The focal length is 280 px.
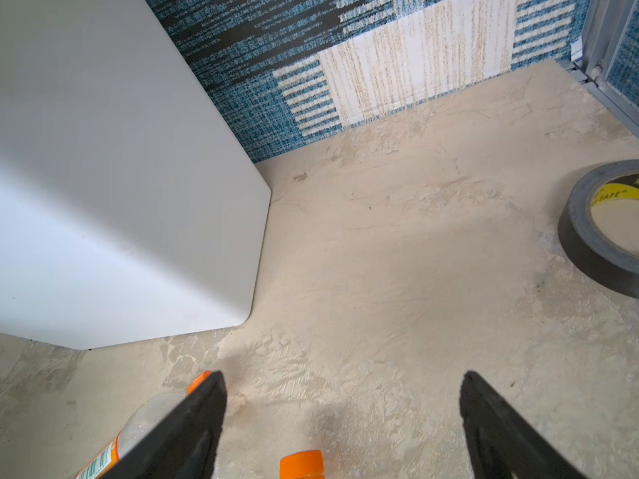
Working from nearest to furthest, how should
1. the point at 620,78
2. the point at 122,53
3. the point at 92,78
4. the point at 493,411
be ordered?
the point at 493,411
the point at 92,78
the point at 122,53
the point at 620,78

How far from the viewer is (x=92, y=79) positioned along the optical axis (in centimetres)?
19.7

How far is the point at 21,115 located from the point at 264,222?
0.805 ft

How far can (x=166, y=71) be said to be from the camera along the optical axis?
0.859 ft

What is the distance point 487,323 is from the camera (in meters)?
0.223

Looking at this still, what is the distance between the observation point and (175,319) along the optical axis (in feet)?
1.003

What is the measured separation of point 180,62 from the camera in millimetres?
282

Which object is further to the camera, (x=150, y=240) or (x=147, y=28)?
(x=147, y=28)

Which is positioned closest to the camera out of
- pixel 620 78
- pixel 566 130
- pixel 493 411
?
pixel 493 411

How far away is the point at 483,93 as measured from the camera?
0.361m

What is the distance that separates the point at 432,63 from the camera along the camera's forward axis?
37.5 centimetres

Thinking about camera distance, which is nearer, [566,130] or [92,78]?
[92,78]

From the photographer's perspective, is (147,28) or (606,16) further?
(606,16)

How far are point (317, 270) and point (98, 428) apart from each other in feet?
0.925

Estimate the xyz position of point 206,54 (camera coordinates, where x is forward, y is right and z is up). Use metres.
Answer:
(0.389, -0.149, 0.233)

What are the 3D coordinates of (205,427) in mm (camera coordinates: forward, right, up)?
(87, -32, -51)

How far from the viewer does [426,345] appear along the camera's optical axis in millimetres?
235

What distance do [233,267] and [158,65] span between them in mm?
183

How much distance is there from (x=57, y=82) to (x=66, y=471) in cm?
35.2

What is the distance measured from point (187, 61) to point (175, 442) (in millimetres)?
448

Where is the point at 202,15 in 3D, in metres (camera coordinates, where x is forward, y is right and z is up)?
(0.356, -0.141, 0.259)

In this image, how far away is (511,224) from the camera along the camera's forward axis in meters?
0.256

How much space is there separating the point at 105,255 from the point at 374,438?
0.753ft
